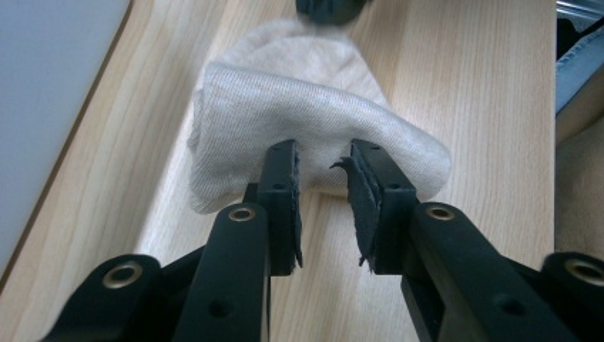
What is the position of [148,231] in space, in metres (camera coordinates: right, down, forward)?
(-0.064, 0.025, 0.130)

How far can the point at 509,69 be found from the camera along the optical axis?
159 millimetres

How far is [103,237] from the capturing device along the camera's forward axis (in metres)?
0.128

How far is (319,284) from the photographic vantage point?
0.127 m

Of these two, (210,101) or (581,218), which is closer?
(210,101)

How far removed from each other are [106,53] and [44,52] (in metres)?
0.035

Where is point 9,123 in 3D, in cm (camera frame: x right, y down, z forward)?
(-10.0, -1.6, 10.5)

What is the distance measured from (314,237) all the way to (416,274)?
62mm

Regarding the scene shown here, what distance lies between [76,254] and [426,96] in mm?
172

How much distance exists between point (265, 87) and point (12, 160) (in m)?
0.098

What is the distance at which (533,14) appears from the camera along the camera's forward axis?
0.552ft

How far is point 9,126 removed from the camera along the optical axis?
0.105 metres

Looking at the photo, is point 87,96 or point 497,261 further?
point 87,96

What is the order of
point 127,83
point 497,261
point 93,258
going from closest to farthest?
point 497,261 → point 93,258 → point 127,83

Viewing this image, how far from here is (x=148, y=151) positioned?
0.139 m

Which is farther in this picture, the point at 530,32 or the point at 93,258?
the point at 530,32

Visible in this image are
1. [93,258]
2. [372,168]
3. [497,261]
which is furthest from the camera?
[93,258]

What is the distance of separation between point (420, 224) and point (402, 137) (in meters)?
0.034

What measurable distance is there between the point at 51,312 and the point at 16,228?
1.40 inches

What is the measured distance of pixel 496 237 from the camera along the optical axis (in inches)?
5.33

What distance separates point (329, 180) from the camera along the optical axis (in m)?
0.107

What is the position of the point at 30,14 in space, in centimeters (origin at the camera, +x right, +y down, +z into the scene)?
(-9.1, -5.2, 10.3)

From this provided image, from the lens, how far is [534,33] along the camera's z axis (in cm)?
16.5
